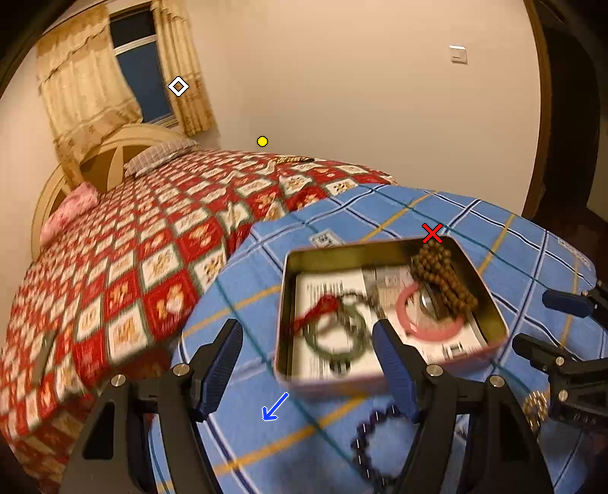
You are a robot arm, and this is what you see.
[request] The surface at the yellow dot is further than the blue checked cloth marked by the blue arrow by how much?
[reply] 194.1 cm, approximately.
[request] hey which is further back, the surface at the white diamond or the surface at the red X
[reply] The surface at the white diamond is further away.
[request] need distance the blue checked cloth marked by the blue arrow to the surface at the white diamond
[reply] Just about 227.7 cm.
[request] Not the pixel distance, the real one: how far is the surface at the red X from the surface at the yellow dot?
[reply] Around 223.6 cm, point to point.
